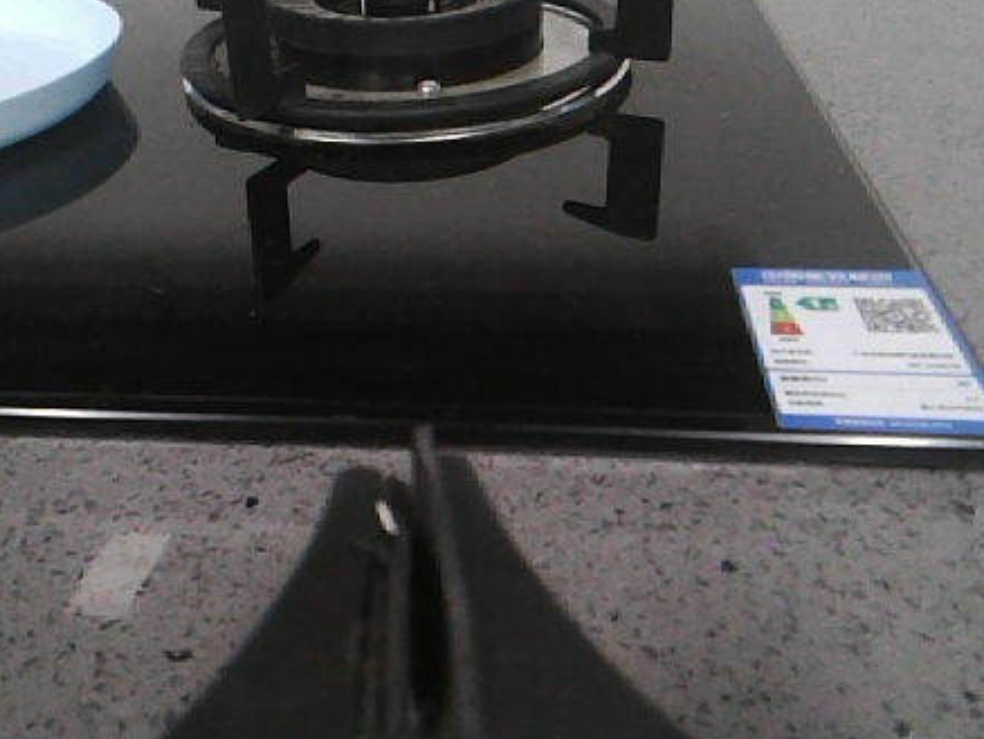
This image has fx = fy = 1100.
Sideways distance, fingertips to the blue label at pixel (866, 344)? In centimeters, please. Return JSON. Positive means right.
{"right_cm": 10.5}

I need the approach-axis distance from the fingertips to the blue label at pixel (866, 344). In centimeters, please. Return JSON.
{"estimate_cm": 13.1}

